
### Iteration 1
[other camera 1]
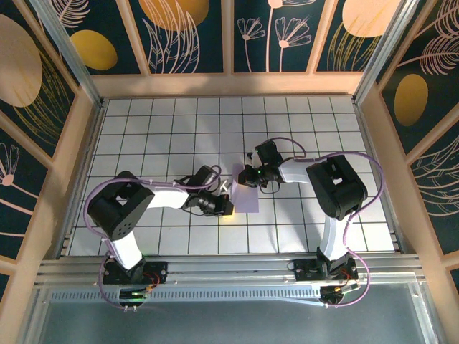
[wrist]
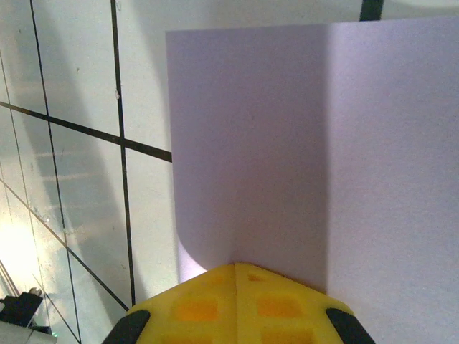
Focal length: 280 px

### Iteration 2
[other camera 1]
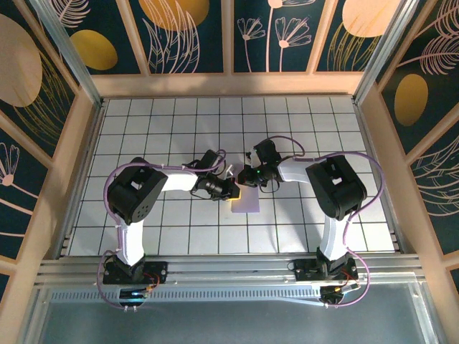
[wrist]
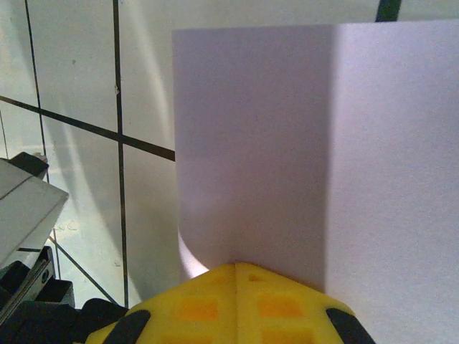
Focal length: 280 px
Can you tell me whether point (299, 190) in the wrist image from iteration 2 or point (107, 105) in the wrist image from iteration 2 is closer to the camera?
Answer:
The closer one is point (299, 190) in the wrist image from iteration 2.
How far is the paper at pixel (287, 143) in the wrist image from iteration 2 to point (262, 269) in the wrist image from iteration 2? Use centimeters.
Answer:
About 3.8 cm, straight-line.
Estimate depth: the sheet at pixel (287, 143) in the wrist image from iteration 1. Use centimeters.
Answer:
I'd say 7.3 cm.
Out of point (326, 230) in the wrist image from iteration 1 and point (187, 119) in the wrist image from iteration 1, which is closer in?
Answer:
Point (326, 230) in the wrist image from iteration 1 is closer to the camera.
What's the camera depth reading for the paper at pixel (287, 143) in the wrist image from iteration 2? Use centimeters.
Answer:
7.4 cm from the camera.
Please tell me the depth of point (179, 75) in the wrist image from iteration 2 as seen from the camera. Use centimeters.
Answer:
It's roughly 9.3 cm from the lens.
